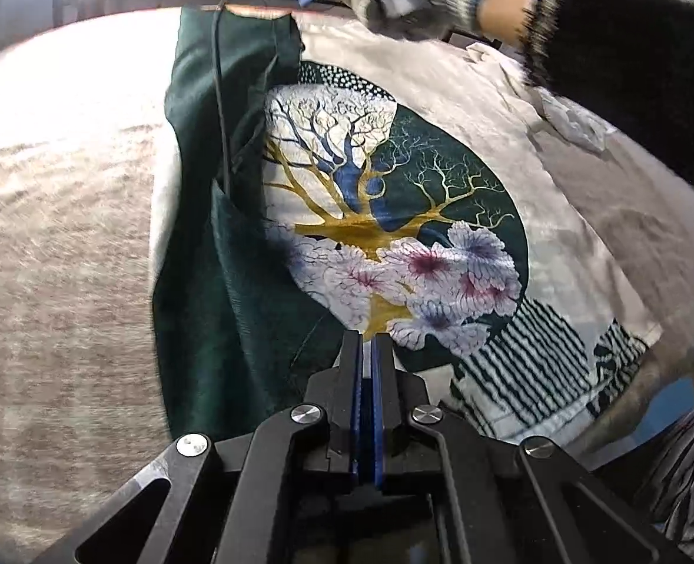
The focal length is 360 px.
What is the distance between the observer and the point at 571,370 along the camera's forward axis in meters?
0.203

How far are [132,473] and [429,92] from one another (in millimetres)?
437

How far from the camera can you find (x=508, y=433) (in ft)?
0.560

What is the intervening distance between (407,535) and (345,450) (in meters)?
0.100

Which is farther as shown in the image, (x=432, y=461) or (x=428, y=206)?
(x=428, y=206)

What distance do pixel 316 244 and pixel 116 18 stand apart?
51.6 cm

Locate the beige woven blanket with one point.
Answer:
(22,256)

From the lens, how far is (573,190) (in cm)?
34.8

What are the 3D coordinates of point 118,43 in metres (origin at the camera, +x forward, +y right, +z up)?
(0.307, -0.289, 0.283)

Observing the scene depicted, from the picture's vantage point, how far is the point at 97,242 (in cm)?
17.5

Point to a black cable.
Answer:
[219, 103]

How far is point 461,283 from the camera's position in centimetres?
22.2

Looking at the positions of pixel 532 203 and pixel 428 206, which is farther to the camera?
pixel 532 203

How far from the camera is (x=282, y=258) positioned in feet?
0.655

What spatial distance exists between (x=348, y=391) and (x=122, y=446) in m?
0.115

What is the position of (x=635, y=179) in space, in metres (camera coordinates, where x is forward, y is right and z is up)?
(0.489, 0.526, 0.175)

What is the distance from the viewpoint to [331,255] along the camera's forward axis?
209 mm

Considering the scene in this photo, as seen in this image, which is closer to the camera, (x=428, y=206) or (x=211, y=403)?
(x=211, y=403)

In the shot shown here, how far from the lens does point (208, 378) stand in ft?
0.499
